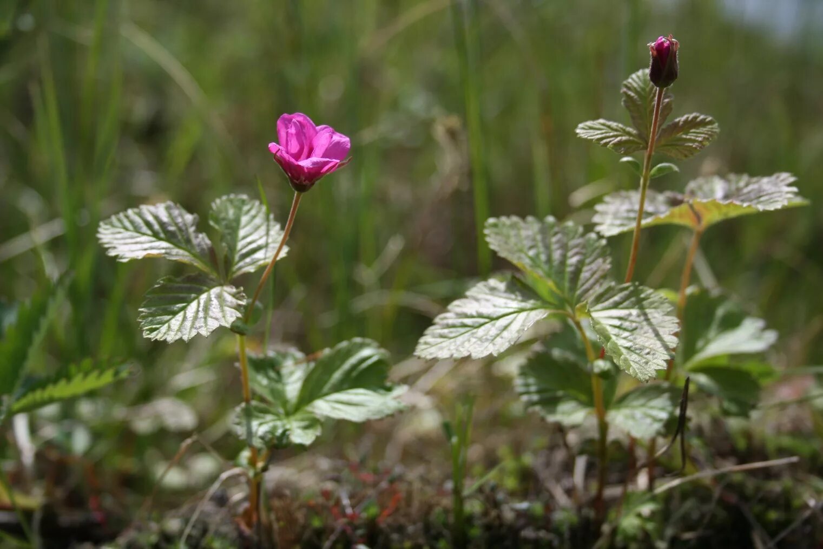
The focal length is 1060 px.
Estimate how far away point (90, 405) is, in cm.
38.6
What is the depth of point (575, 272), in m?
0.28
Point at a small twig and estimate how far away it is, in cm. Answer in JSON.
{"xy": [726, 471], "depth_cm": 29.3}
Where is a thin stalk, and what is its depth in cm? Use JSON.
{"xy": [679, 319], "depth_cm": 30.6}
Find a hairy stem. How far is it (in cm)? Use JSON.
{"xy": [600, 420], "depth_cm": 28.6}
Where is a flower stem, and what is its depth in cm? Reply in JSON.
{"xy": [244, 367], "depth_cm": 27.4}
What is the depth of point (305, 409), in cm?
27.9
